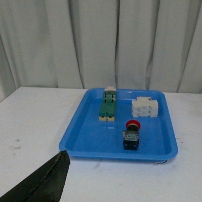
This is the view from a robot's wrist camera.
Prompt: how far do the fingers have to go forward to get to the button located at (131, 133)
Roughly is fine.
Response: The approach-axis offset between the TCP and the button located at (131, 133) is 308 mm.

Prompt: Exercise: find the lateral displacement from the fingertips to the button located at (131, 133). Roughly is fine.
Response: The off-center distance of the button located at (131, 133) from the gripper centerline is 3 mm to the left.

